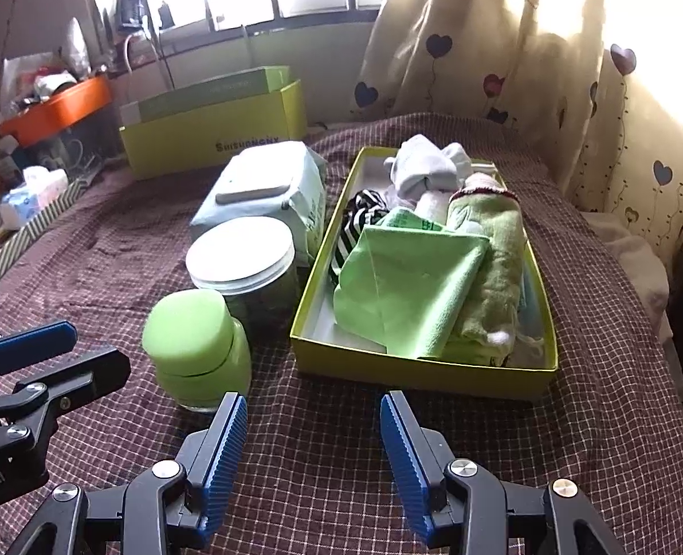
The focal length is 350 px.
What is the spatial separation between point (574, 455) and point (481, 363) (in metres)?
0.081

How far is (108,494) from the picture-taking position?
5.9cm

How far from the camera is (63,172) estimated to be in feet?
1.714

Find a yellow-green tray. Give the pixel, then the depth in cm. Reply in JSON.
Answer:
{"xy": [426, 372], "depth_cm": 17.7}

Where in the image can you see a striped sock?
(358, 219)

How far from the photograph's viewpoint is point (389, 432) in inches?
4.05

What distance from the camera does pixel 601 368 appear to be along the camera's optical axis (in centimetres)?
19.2

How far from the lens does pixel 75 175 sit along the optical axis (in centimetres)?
59.6

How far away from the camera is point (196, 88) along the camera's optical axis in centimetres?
40.4

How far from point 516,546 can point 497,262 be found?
153mm

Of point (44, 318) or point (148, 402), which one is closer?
point (148, 402)

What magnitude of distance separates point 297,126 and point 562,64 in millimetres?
493

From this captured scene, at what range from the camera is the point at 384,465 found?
16.3 cm

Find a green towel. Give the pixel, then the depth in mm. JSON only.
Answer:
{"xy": [494, 264], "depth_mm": 189}

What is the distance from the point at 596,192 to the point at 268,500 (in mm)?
814

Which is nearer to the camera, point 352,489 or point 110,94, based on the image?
point 352,489

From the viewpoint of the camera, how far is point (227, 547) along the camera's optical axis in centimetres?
12.9

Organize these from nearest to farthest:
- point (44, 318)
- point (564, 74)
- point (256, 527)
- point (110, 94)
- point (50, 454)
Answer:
point (256, 527) < point (50, 454) < point (44, 318) < point (564, 74) < point (110, 94)

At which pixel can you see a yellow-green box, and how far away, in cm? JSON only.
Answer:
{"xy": [214, 121], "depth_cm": 43.5}

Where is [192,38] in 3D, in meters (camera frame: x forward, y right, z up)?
(0.560, -0.289, 0.504)

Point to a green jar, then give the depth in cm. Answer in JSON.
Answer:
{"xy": [196, 351], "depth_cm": 15.8}

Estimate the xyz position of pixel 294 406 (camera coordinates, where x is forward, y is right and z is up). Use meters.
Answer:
(0.192, -0.026, -0.074)

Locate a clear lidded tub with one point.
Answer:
(243, 259)
